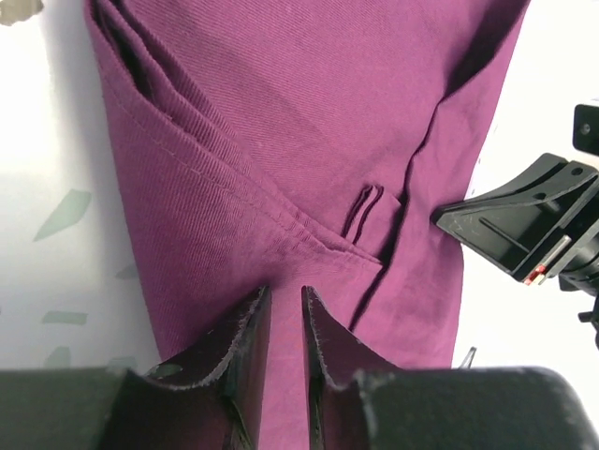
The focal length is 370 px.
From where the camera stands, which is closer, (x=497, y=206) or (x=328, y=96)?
(x=328, y=96)

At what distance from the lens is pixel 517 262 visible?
0.952 feet

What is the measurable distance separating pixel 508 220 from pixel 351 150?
0.186 meters

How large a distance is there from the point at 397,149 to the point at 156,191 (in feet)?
0.462

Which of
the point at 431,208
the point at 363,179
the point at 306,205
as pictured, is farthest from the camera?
the point at 431,208

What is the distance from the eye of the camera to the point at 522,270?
0.937 ft

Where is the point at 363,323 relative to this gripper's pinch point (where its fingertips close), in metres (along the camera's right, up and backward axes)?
(0.043, -0.033, -0.072)

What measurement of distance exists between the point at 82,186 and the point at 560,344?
932 mm

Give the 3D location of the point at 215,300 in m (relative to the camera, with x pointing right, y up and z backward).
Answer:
(-0.031, -0.025, -0.125)

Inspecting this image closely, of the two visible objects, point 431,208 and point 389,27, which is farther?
point 431,208

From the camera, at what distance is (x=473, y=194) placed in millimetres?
380

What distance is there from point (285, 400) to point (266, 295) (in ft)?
0.274

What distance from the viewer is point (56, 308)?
8.9 cm

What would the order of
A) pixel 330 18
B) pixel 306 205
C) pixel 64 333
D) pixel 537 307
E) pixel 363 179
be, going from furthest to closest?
1. pixel 537 307
2. pixel 363 179
3. pixel 306 205
4. pixel 330 18
5. pixel 64 333

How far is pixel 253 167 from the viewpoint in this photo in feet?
0.395

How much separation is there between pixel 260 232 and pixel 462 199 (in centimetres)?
22.7

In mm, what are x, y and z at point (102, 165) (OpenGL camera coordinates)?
(-49, 15, -88)

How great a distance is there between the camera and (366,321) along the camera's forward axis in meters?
0.223

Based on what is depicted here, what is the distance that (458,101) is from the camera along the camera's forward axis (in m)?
0.227

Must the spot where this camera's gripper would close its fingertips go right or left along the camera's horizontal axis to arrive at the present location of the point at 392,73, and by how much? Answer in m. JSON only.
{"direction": "right", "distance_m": 0.050}

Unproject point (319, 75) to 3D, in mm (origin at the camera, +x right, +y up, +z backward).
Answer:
(5, 56, -134)

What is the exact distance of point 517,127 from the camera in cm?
43.4

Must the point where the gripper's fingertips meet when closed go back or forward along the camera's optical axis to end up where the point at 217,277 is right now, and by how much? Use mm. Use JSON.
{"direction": "back", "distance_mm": 26}

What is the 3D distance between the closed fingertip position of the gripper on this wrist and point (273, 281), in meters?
0.005

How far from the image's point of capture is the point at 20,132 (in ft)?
0.240

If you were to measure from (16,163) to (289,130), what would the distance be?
0.270 feet

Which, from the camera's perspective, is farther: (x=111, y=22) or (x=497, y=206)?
(x=497, y=206)
